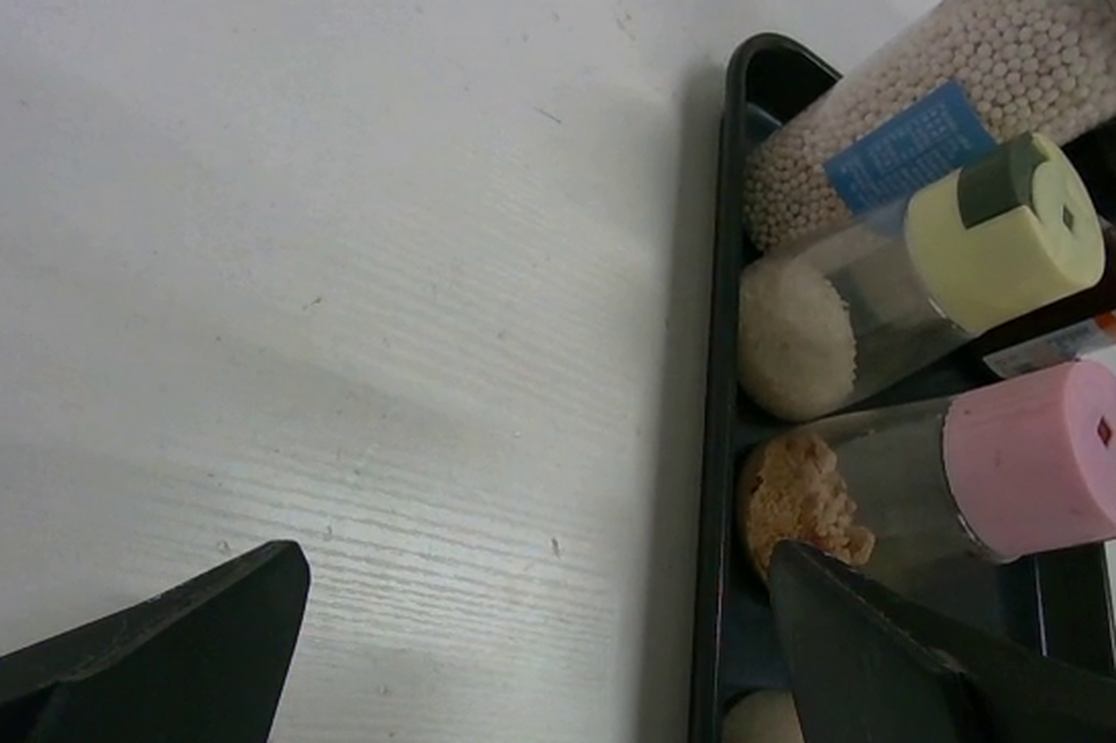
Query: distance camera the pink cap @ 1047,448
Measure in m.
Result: 0.194
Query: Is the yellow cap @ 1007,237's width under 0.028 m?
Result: nope
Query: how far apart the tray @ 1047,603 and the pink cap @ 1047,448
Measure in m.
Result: 0.215
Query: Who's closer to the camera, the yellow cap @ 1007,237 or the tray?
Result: yellow cap
